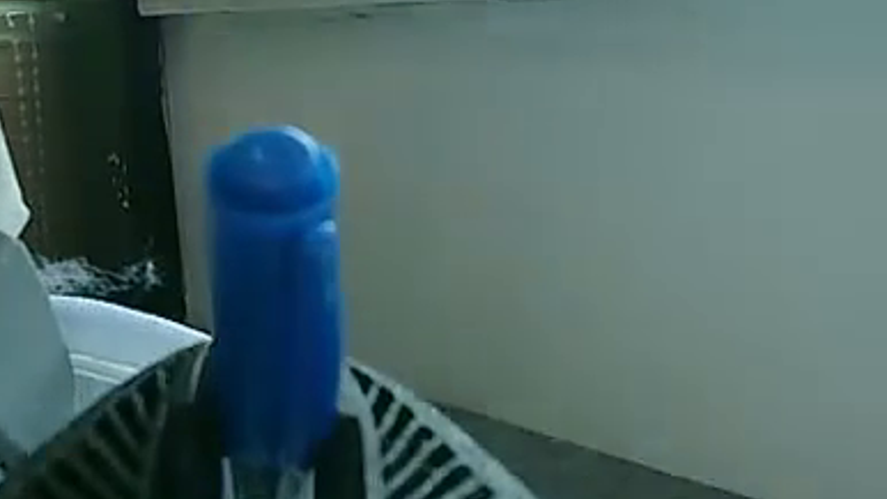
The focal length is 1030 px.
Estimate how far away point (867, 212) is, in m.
0.43
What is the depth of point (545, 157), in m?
0.54
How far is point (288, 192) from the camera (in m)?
0.11
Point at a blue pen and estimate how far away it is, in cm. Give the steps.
Location: (274, 355)
Endpoints: (210, 357), (341, 359)
Apparent size = sqrt((341 - 210)**2 + (359 - 357)**2) = 131 px
Actual size ~ 1.5 cm
Distance = focal length * actual size / apparent size = 1030 * 1.5 / 131 = 11.8 cm
